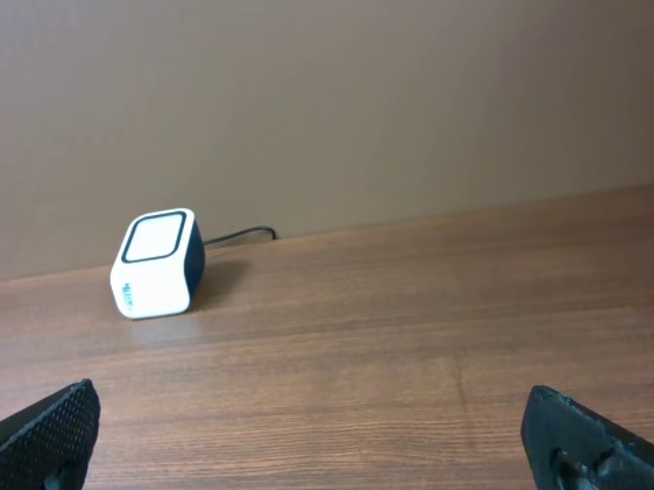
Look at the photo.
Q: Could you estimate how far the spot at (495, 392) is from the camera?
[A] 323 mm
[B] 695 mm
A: [A] 323 mm
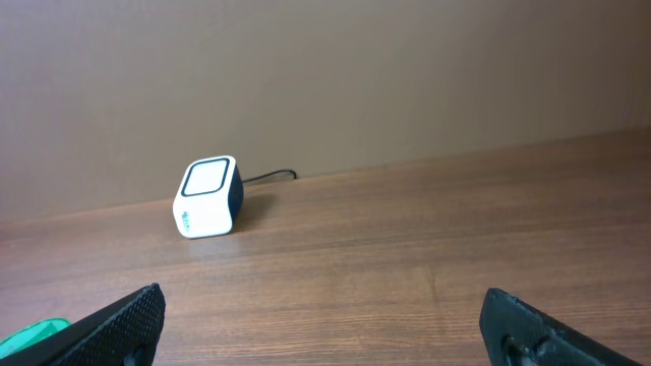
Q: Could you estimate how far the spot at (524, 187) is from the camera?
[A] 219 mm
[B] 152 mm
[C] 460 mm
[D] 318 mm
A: [C] 460 mm
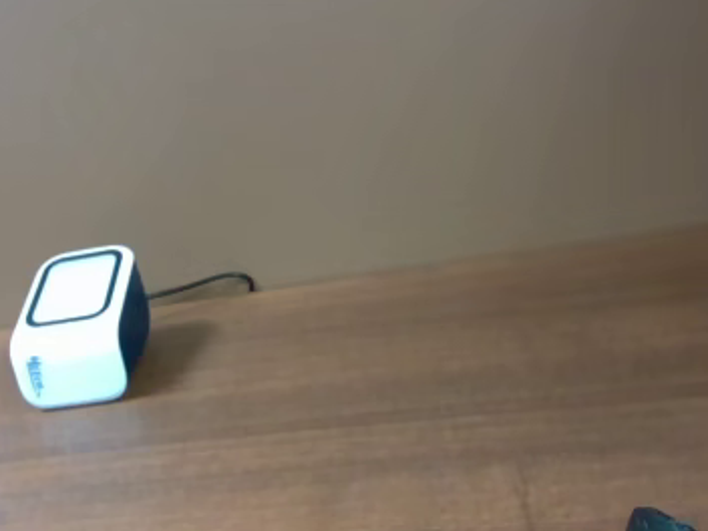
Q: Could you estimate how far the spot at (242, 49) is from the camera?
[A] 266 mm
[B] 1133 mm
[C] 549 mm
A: [C] 549 mm
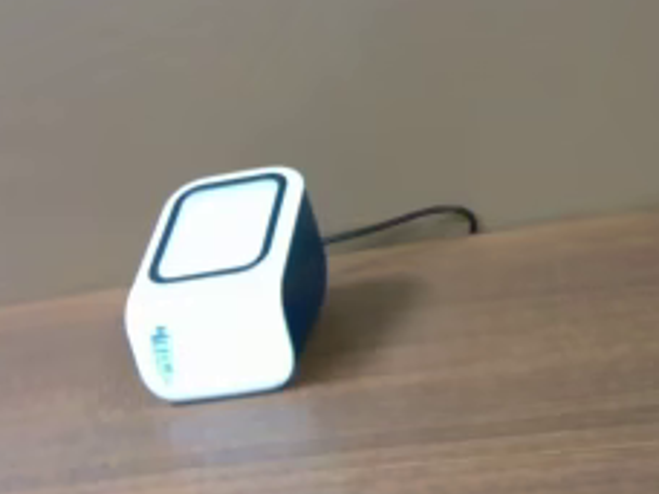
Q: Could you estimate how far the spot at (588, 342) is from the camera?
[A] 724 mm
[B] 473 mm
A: [B] 473 mm
